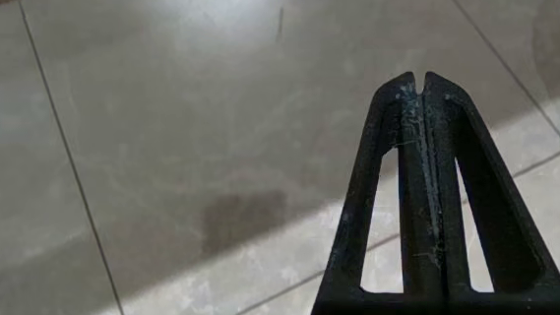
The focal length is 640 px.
please estimate depth for the spot at (50, 158)
(a) 650.6 cm
(b) 89.7 cm
(c) 336.1 cm
(d) 173.6 cm
b
What's the depth to the spot at (247, 107)?
(a) 144.3 cm
(b) 228.1 cm
(c) 91.2 cm
(d) 360.7 cm
c
Work out how far the spot at (298, 134) is from the spot at (247, 107).
(a) 8.4 cm
(b) 36.4 cm
(c) 22.3 cm
(d) 13.7 cm
a
What's the distance to the spot at (184, 34) from the camera position?
(a) 48.2 cm
(b) 98.6 cm
(c) 412.0 cm
(d) 201.5 cm
b
Depth of the spot at (460, 54) from the viewer?
(a) 50.7 cm
(b) 92.9 cm
b
